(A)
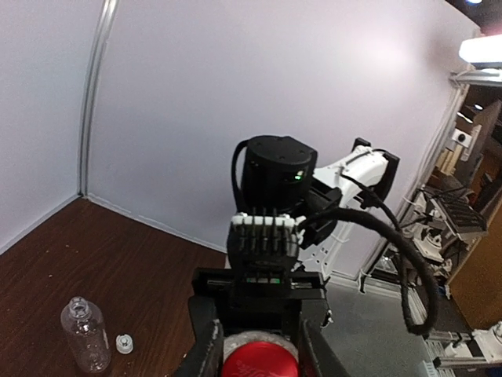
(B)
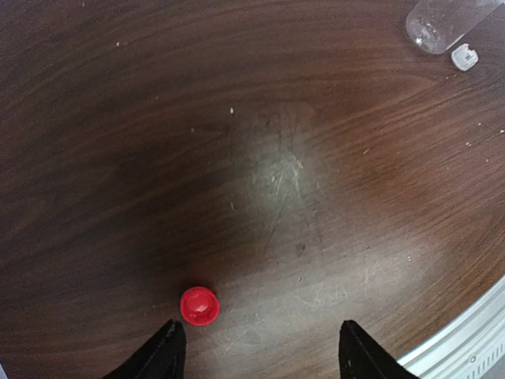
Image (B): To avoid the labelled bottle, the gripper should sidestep left.
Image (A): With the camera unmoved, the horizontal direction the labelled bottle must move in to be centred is right.
